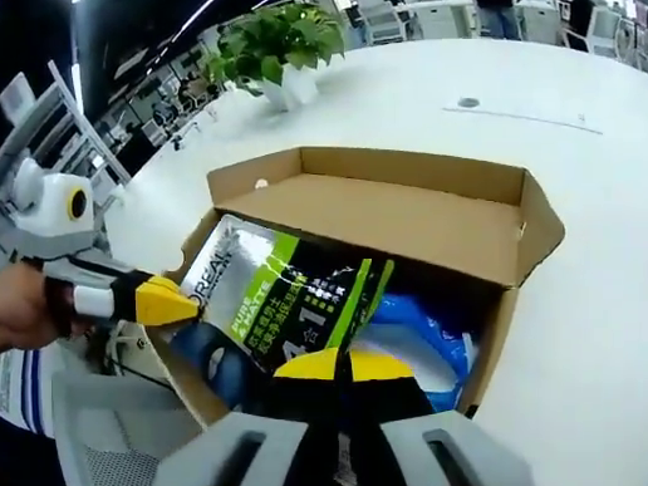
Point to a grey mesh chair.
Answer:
(103, 441)

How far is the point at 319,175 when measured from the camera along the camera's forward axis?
1.187 ft

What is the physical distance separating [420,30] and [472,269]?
133.96 inches

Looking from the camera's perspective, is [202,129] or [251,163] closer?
[251,163]

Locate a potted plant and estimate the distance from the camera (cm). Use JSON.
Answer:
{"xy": [278, 45], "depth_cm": 48.1}

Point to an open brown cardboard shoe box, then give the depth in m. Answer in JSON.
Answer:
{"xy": [417, 207], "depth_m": 0.224}

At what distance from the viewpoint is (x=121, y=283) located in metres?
0.148

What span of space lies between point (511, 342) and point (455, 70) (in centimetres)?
59.9

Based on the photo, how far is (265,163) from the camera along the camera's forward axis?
0.332 meters

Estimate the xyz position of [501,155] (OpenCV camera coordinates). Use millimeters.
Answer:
(228, -113, 272)

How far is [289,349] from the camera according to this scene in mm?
131

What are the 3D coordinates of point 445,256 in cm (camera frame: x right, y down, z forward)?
(7.0, 0.8, 14.2)

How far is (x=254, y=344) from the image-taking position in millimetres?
144

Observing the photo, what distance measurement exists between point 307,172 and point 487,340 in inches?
12.89

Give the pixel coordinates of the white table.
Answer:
[618, 226]

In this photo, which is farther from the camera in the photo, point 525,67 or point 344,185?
point 525,67

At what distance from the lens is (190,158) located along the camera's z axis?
2.652ft

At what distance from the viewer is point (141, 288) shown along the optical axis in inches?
6.01

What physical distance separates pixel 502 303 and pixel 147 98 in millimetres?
7071

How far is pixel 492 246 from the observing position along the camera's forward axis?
0.146 m

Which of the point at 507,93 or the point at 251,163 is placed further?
the point at 507,93
